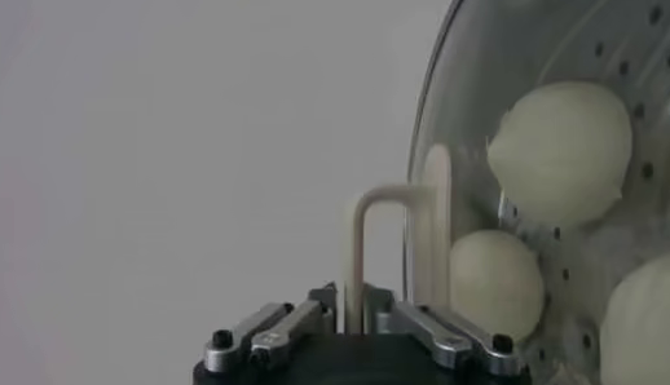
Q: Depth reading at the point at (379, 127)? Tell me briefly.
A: Somewhere near 48.4cm.
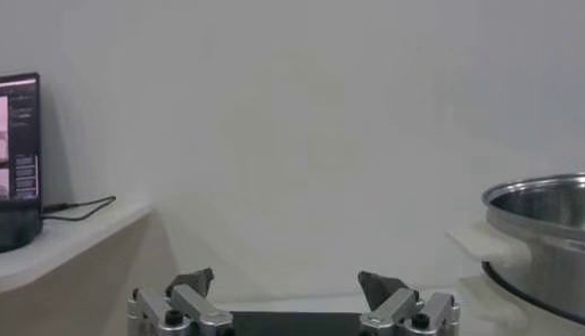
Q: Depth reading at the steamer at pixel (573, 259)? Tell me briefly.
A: Somewhere near 29.2cm.
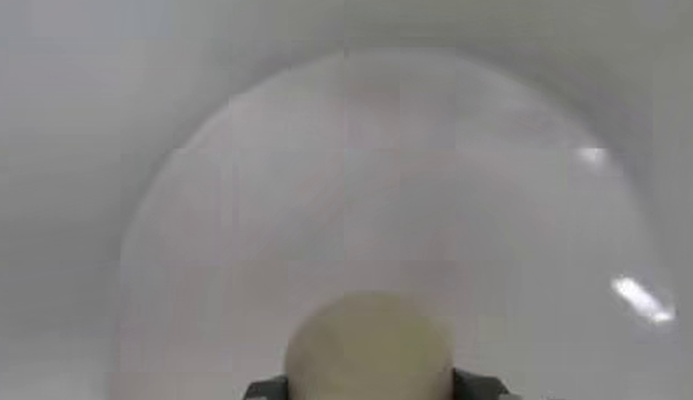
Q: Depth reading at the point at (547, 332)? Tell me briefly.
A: Somewhere near 32.9cm.
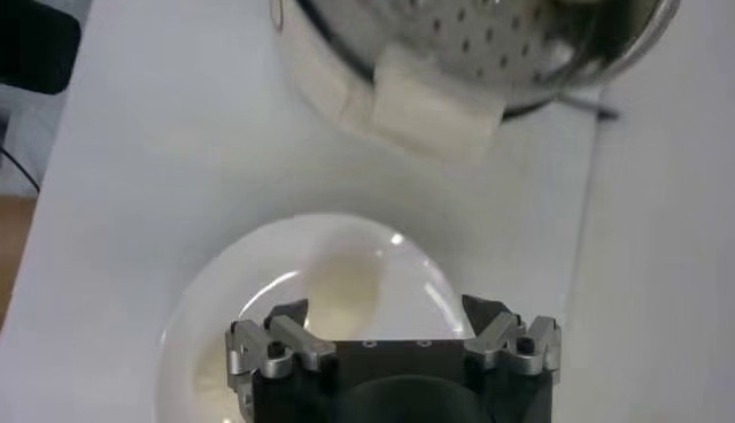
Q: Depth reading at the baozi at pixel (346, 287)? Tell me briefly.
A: Somewhere near 40.1cm.
